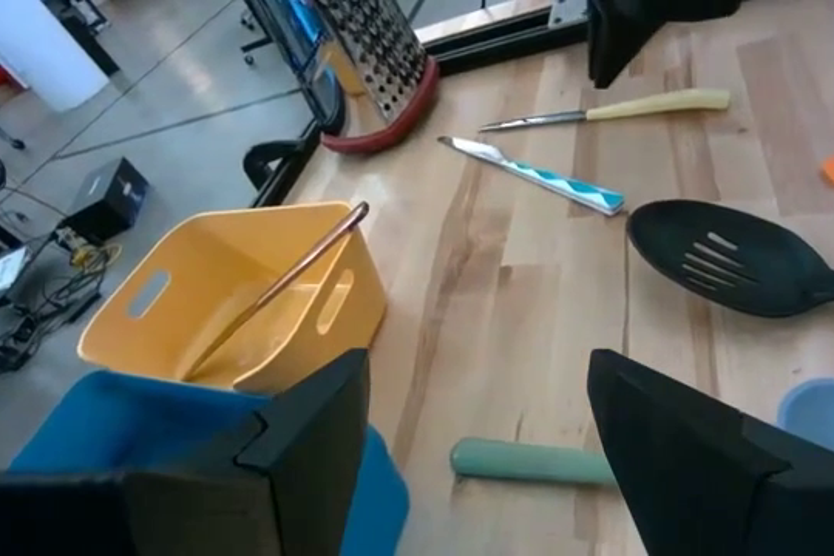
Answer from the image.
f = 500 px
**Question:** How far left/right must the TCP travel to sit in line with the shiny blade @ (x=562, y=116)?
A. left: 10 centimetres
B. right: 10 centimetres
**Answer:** B. right: 10 centimetres

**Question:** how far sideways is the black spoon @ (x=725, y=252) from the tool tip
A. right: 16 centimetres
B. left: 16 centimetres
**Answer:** A. right: 16 centimetres

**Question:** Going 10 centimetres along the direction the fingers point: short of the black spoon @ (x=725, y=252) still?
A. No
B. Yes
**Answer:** B. Yes

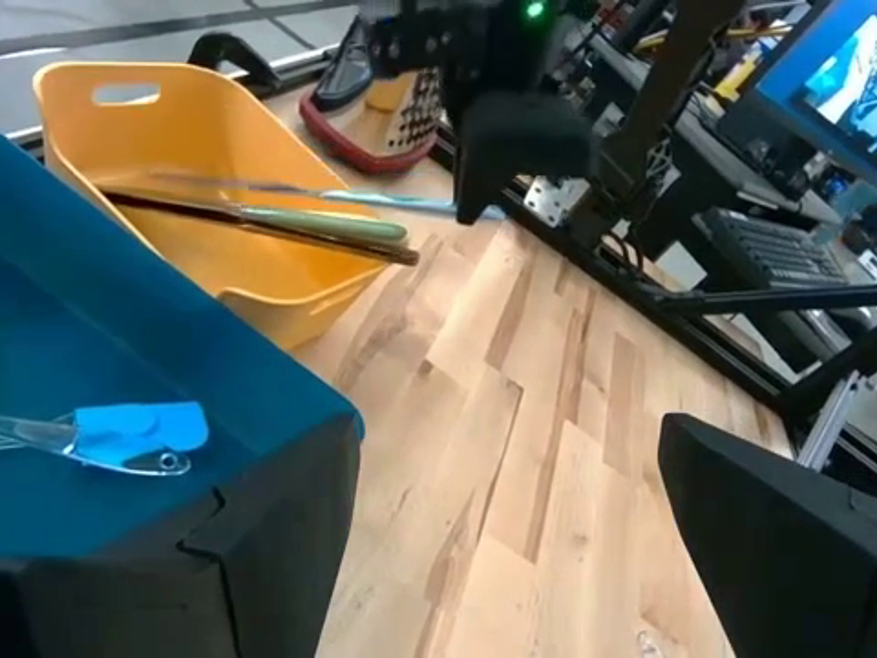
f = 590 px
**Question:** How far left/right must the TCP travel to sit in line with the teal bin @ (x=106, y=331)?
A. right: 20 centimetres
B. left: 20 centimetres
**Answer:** B. left: 20 centimetres

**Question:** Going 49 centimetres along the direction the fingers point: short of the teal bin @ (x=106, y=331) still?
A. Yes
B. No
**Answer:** B. No

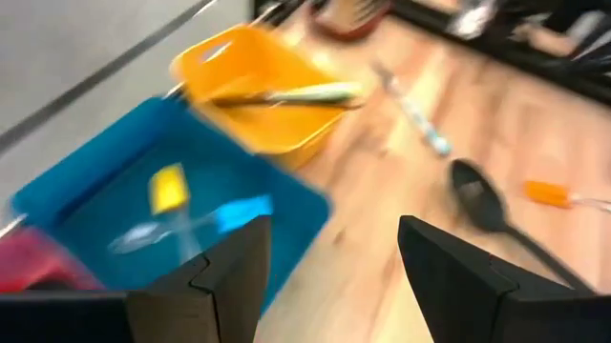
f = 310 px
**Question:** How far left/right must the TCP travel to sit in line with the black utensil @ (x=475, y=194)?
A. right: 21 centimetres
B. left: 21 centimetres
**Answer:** A. right: 21 centimetres

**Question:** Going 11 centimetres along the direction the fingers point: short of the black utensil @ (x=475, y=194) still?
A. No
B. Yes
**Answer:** B. Yes

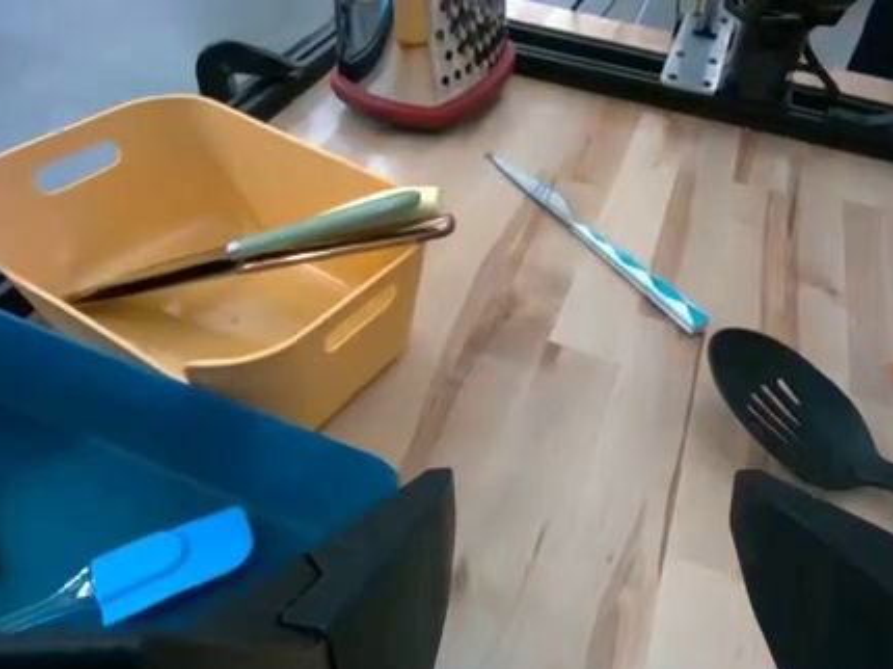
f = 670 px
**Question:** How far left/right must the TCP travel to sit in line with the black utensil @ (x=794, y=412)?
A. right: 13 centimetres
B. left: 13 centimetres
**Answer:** A. right: 13 centimetres

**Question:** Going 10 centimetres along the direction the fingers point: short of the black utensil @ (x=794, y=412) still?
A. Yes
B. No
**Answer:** A. Yes

